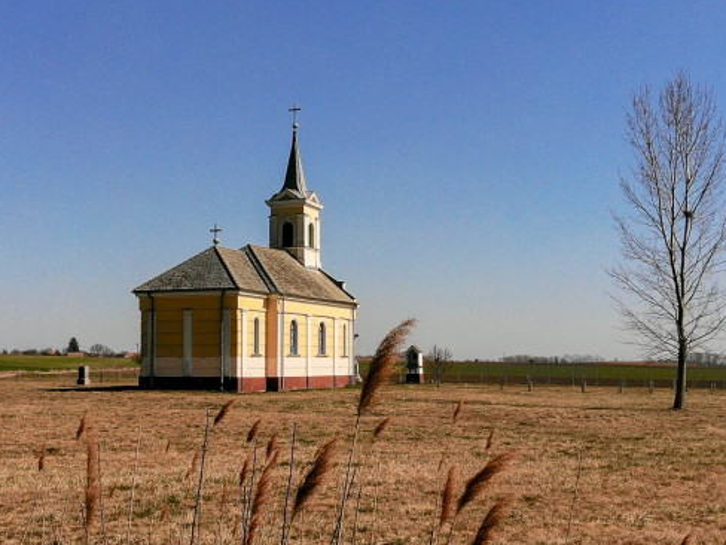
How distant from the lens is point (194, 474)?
11.3 meters

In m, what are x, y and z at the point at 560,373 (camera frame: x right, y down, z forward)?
(13.75, 7.30, 58.96)

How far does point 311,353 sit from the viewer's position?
4045 centimetres

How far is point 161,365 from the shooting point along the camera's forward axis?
3555 centimetres

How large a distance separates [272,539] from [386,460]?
21.9 feet

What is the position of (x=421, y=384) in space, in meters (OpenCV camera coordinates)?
(3.17, 6.44, 45.95)

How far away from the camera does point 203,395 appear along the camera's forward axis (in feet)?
104

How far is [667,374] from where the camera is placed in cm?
6682

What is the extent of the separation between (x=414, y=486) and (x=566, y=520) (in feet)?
9.57

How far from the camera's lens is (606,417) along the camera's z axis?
24518 mm

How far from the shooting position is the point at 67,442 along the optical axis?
1495 centimetres

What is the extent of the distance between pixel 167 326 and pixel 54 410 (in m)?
12.5

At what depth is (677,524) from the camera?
8.97 metres

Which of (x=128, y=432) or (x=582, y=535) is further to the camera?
(x=128, y=432)

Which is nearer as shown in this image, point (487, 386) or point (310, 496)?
point (310, 496)

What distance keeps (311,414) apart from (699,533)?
1483 centimetres

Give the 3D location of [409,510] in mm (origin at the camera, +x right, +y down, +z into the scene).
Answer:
(525, 2792, 9439)

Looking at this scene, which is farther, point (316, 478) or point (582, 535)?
point (582, 535)

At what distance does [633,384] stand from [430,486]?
128 feet

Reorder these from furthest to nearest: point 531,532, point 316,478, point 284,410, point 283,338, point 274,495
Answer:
point 283,338
point 284,410
point 531,532
point 274,495
point 316,478

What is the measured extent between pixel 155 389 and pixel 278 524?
29.1m

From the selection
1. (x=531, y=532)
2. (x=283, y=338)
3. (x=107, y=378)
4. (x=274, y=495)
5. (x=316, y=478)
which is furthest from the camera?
(x=107, y=378)

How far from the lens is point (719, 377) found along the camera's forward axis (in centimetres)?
6184
